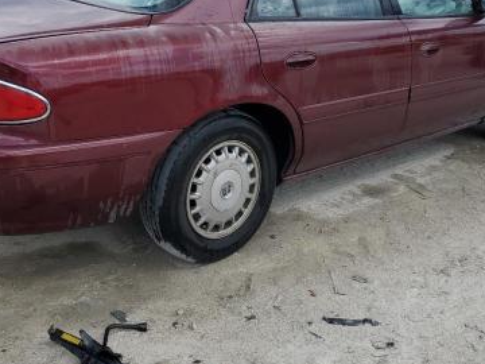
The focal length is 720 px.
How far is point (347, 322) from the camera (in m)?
2.972
